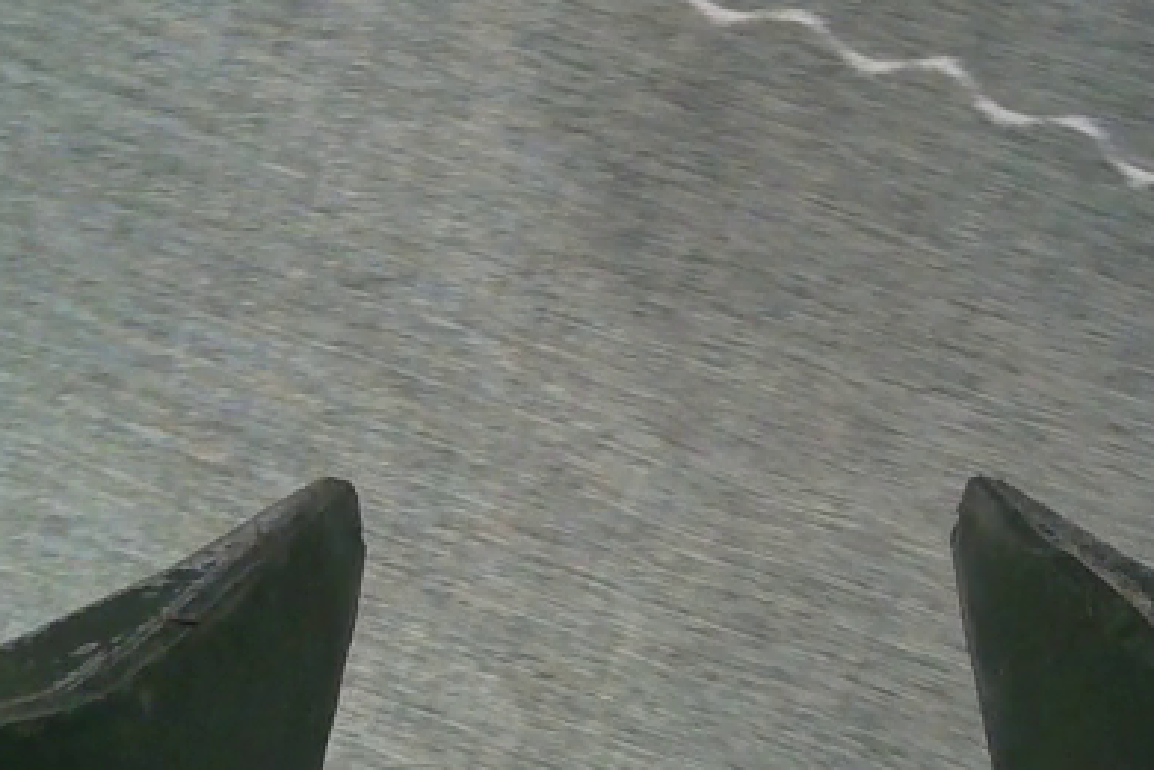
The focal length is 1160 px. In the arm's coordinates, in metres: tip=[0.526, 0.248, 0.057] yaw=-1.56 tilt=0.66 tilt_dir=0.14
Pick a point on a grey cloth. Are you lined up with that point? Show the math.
Grey cloth: at (176, 176)
Going straight down, the gripper lands at: (691, 363)
Gap right in the image ~ -0.101 m
Gap up in the image ~ 0.034 m
Image right, in the arm's axes = (cos(yaw), sin(yaw)) = (cos(-1.56), sin(-1.56)) = (0.011, -1.000)
Image up, in the arm's axes = (-sin(yaw), cos(yaw)) = (1.000, 0.011)
Move = gap right * image right + gap up * image up = -0.101 * (0.011, -1.000) + 0.034 * (1.000, 0.011) = (0.033, 0.101) m
Target = tip + move = (0.526, 0.248) + (0.033, 0.101) = (0.559, 0.349) m
Distance to move = sqrt(0.033**2 + 0.101**2) = 0.106 m
Lined up (within 0.02 m)? 0.106 >= 0.02, so no
